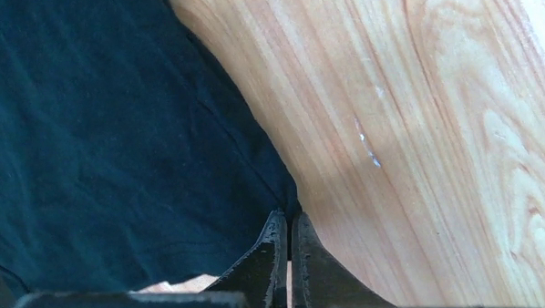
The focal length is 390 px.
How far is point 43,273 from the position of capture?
0.213 meters

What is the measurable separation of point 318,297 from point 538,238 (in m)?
0.086

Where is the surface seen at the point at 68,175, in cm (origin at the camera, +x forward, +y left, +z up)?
(17.7, 8.9, -1.0)

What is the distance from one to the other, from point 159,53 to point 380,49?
7.4cm

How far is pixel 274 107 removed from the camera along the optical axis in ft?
0.436

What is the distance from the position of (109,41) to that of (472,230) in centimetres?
13.9

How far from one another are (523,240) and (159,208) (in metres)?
0.136

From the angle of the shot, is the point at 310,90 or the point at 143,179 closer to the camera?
the point at 310,90

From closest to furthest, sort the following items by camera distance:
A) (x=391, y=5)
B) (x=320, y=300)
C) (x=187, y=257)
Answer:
(x=320, y=300), (x=391, y=5), (x=187, y=257)

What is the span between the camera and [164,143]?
15.2cm

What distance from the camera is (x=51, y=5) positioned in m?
0.144

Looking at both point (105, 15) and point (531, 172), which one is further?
point (105, 15)

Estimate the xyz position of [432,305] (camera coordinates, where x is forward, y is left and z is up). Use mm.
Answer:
(144, -61, -58)

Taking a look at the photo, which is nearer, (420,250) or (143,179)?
(420,250)

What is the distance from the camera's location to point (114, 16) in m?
0.137

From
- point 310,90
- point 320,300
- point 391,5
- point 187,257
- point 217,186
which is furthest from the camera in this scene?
point 187,257

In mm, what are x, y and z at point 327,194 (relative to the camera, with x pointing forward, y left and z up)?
(140, -20, -15)

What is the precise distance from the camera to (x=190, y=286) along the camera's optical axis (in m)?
0.180

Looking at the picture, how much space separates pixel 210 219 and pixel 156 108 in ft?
0.155

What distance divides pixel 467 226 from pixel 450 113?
0.040 metres

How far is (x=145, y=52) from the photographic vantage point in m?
0.139

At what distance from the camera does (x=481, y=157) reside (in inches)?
4.42

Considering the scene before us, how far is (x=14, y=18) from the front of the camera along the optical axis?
0.152 m
